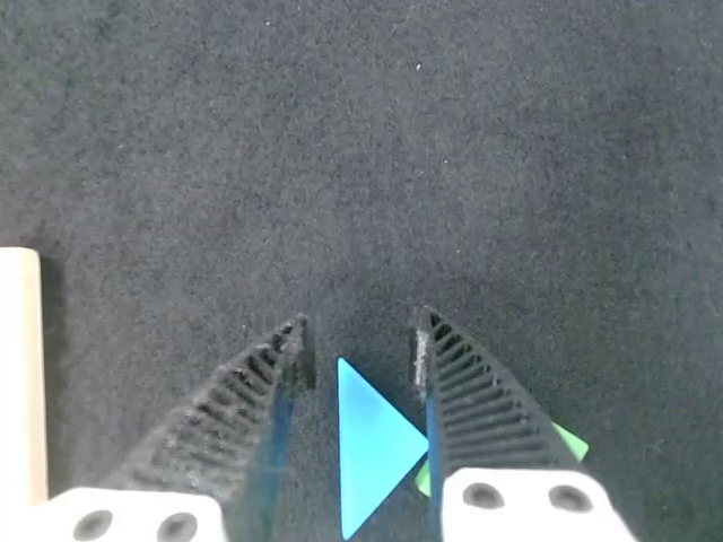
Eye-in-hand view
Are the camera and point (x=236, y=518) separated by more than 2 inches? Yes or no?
yes
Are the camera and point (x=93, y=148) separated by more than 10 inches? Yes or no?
no
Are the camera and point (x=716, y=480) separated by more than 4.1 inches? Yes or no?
yes
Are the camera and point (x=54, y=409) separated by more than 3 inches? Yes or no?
yes
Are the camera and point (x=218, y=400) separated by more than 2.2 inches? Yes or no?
yes
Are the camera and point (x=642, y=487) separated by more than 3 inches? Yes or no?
yes
